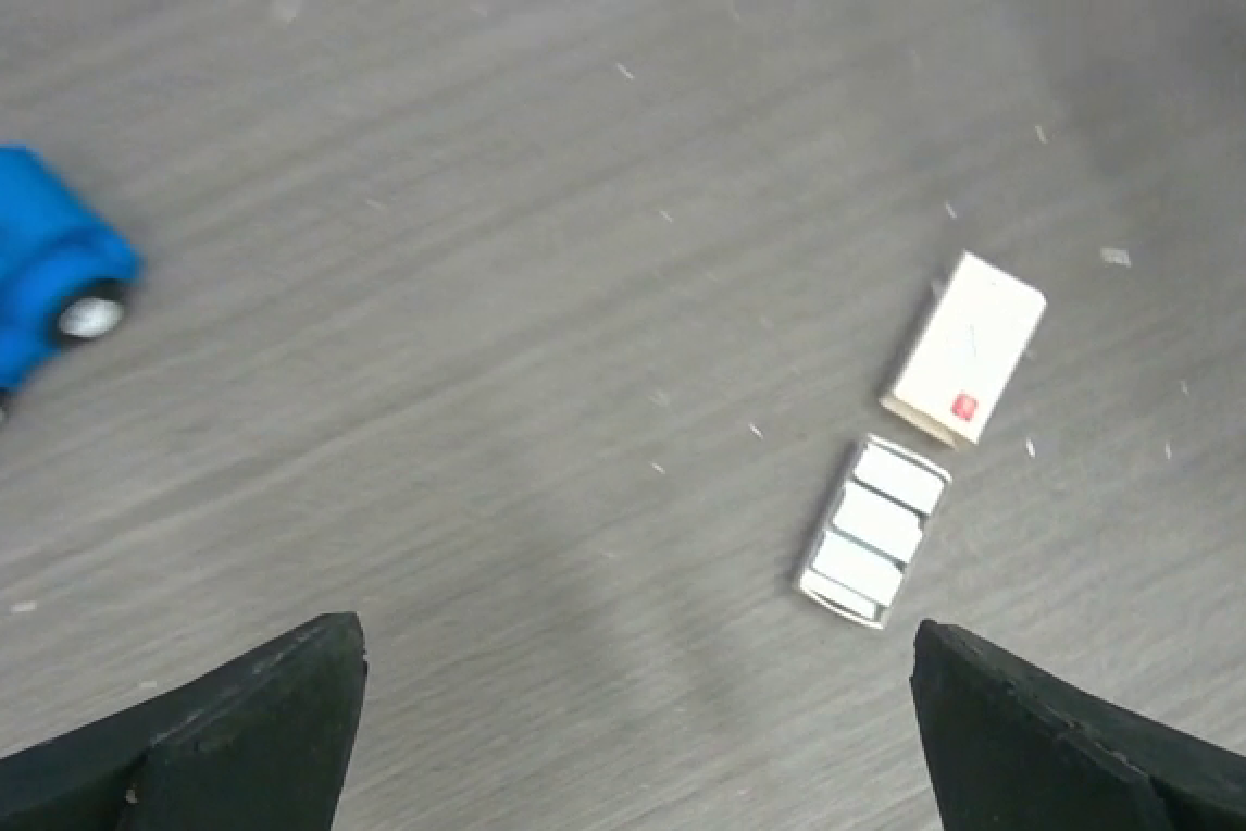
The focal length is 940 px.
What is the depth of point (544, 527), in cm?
30.5
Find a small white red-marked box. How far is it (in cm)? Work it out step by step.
Location: (942, 397)
Opposite edges: (924, 429), (1009, 277)
Size in pixels = sqrt((1009 - 924)^2 + (429 - 277)^2) = 174 px
True size: about 5.8 cm
Depth = focal length * true size / size in pixels = 940 * 5.8 / 174 = 31.3 cm
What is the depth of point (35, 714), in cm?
28.7
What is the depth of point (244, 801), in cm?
10.5
